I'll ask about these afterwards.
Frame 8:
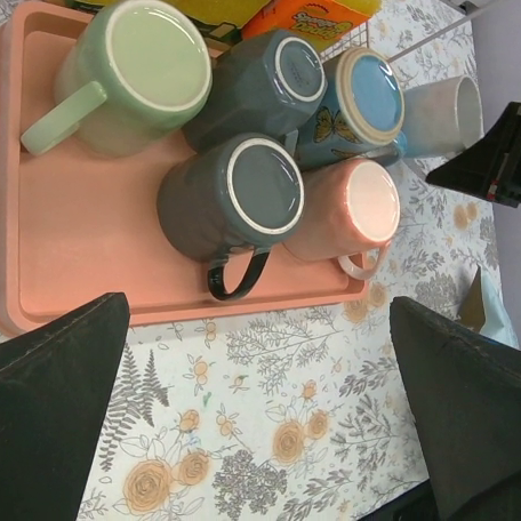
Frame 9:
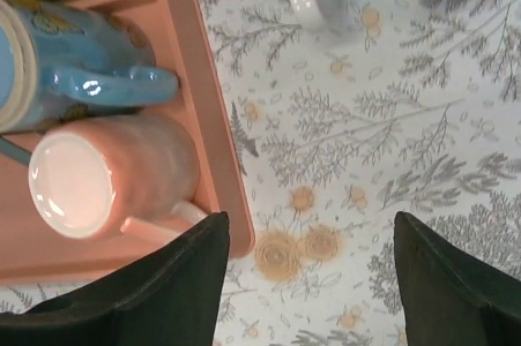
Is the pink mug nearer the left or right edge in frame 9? left
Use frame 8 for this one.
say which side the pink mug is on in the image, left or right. right
